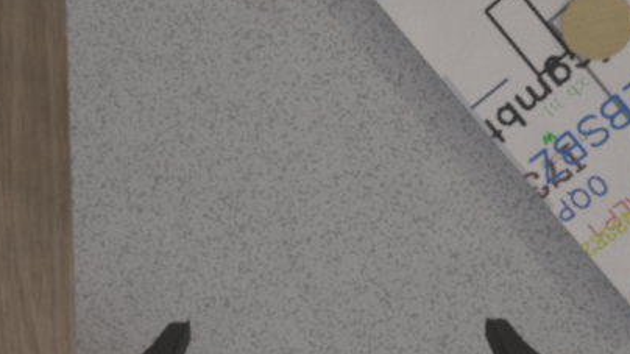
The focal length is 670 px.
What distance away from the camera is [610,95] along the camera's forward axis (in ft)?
0.80

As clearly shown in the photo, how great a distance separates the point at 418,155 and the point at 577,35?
3.00 inches

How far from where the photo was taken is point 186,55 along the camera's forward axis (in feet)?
0.94

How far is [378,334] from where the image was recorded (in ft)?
0.96

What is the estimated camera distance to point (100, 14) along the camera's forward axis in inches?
11.53

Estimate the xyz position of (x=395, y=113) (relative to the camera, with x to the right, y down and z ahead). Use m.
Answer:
(0.033, -0.026, 0.273)

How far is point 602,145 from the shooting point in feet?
0.81

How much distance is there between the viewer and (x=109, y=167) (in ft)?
1.01

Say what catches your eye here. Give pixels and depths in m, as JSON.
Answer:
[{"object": "coin", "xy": [598, 24], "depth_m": 0.238}]

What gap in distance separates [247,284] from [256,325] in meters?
0.02

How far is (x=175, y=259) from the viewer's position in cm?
30.9

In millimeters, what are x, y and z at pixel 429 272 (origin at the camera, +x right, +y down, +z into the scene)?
(49, 40, 283)

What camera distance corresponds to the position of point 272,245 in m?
0.30
